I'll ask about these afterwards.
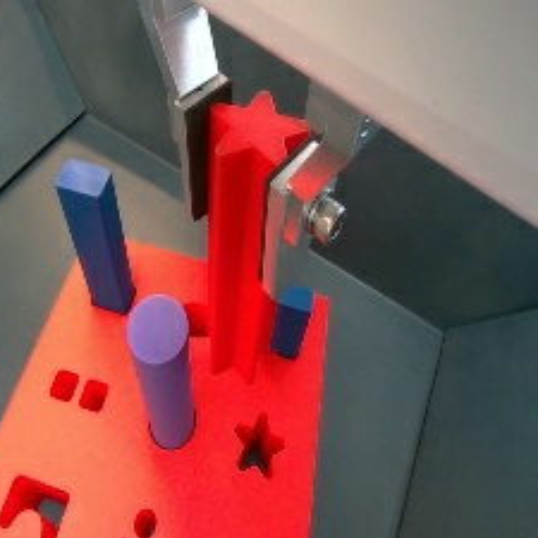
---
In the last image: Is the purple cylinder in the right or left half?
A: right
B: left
B: left
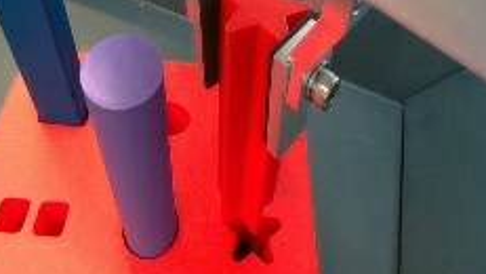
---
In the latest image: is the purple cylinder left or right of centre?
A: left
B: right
A: left
